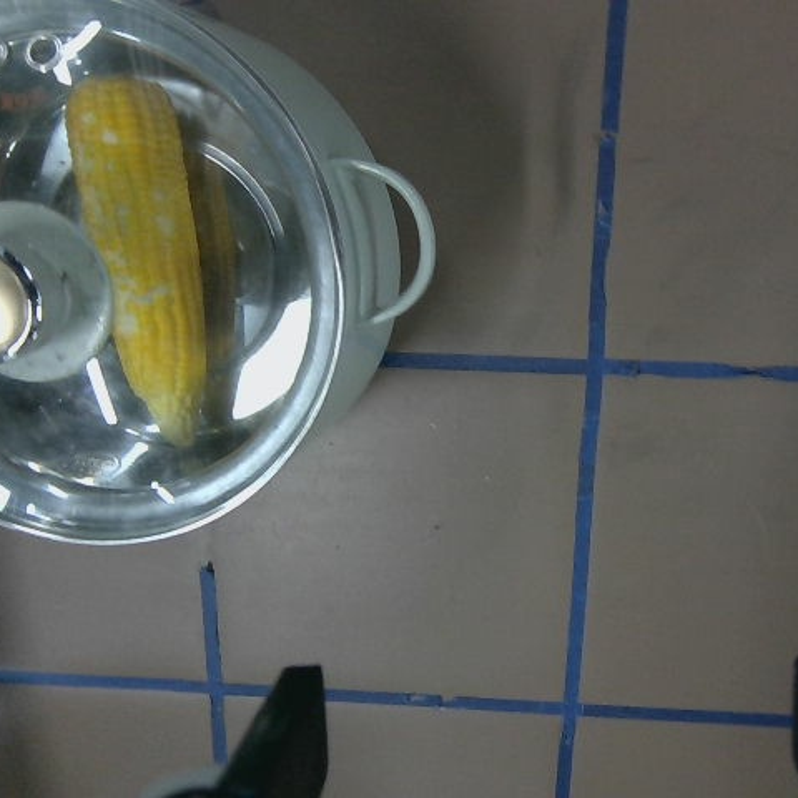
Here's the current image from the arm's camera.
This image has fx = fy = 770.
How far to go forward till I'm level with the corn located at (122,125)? 20 cm.
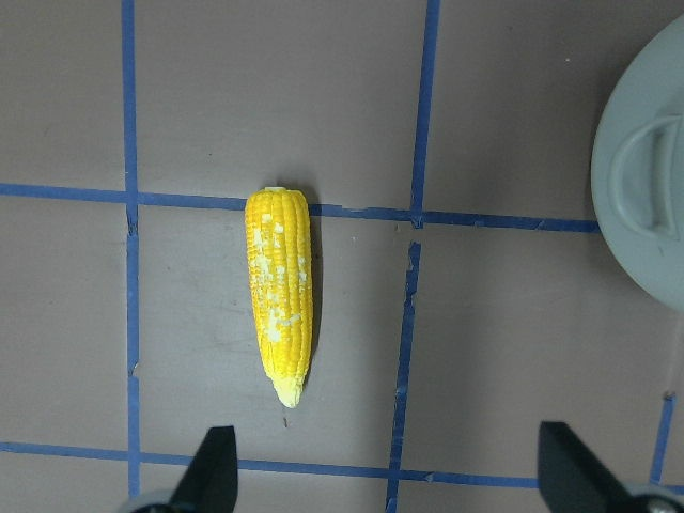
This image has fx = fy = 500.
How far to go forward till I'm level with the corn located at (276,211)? 22 cm.
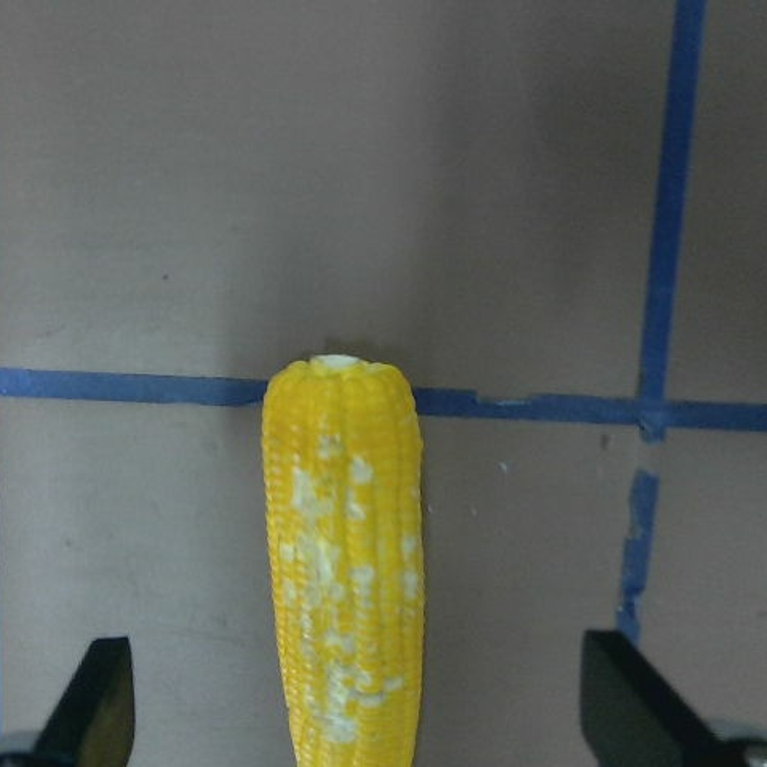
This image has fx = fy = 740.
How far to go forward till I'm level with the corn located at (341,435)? 6 cm.
